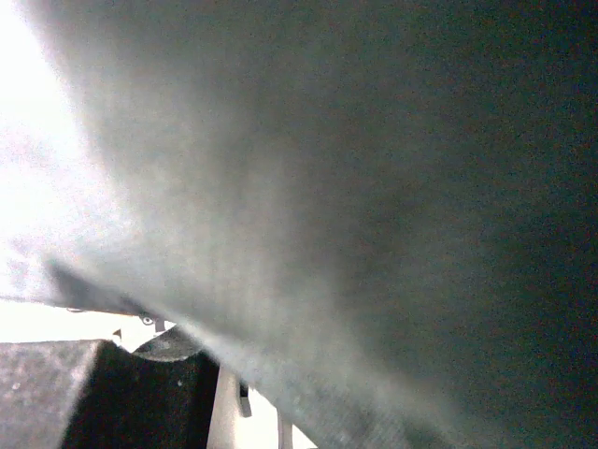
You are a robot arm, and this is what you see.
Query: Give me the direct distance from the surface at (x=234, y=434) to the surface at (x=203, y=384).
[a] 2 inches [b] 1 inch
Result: b
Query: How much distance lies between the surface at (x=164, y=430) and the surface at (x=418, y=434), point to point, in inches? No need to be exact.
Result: 1 inch
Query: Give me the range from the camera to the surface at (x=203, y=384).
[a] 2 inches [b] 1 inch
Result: a
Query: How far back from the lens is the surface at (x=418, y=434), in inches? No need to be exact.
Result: 1 inch
